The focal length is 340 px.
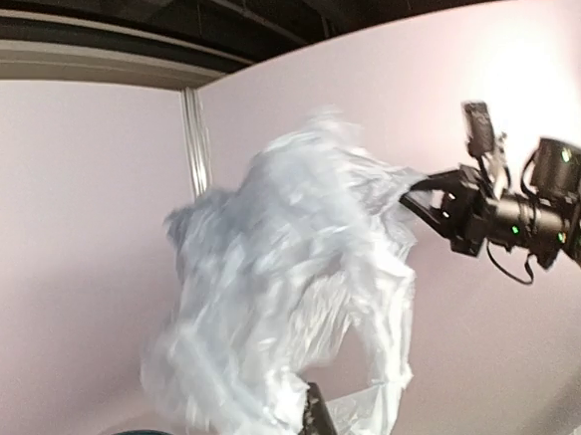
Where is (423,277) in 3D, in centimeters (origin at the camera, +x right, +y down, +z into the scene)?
(25.4, 11.4, 60.4)

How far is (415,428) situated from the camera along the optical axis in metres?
0.655

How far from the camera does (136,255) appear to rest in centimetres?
67.3

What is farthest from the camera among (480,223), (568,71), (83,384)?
(83,384)

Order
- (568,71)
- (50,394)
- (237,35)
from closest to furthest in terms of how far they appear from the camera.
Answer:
(568,71)
(50,394)
(237,35)

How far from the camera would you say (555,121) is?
43.3 cm

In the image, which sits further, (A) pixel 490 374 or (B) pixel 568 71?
(A) pixel 490 374

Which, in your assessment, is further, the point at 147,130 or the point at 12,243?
the point at 147,130

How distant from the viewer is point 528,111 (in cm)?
45.6

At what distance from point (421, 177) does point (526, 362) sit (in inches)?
20.09

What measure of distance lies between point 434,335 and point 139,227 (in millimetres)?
665

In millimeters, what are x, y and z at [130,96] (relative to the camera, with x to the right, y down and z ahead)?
(-366, -278, 674)

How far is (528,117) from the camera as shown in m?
0.458

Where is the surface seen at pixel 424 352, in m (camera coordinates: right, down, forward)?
(0.279, 0.282, 0.624)

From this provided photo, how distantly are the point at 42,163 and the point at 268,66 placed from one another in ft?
1.681

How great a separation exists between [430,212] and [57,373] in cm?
67.5

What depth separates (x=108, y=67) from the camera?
1.938 feet

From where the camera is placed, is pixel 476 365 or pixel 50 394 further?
pixel 476 365

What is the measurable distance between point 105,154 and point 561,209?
2.515 feet

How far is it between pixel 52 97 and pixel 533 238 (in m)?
0.793

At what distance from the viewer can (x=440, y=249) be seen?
1.902 feet

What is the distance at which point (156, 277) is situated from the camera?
71.7 centimetres

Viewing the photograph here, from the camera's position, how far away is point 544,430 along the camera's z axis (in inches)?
19.33
